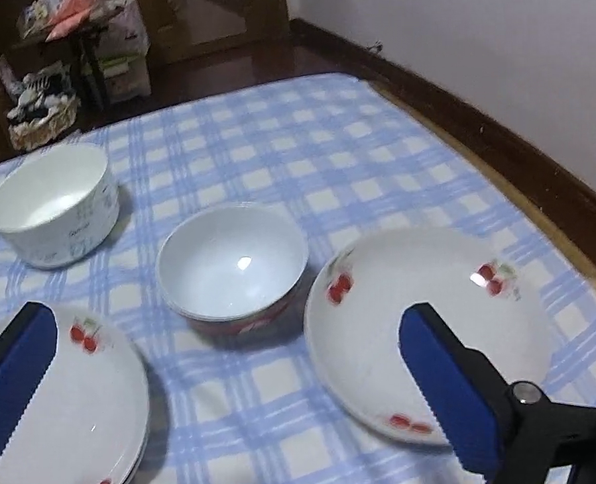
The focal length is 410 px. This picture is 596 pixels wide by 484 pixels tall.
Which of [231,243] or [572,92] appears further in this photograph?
[572,92]

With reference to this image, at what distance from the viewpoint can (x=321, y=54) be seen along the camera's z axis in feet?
6.493

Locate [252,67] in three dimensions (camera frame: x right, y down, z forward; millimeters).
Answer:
(-207, -859, 1884)

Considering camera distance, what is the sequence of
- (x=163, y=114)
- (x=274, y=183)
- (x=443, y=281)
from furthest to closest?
(x=163, y=114), (x=274, y=183), (x=443, y=281)

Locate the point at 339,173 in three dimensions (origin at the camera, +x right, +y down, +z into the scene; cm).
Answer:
(4.5, -7.2, 43.1)

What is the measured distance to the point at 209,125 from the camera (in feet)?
1.730

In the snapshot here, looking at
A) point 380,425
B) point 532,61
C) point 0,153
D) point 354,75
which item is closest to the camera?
point 380,425

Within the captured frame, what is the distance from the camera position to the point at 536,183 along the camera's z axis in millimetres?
1078

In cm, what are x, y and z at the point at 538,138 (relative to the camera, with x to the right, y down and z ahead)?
(72.9, -27.3, 103.8)

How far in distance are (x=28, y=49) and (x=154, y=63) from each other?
732 millimetres

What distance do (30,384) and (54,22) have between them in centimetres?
134.7

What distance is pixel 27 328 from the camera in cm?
8.4

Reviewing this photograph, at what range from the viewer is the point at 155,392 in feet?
0.906

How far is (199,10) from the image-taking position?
2.096 metres

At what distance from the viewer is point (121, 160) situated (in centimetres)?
48.6

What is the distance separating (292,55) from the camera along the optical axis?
1.989 meters

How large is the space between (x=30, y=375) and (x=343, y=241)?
302 mm

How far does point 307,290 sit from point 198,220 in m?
0.105

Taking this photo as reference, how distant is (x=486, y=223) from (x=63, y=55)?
1725 mm

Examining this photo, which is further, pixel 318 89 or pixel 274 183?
pixel 318 89

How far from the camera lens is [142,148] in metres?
0.502

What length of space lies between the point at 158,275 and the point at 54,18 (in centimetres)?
119.1
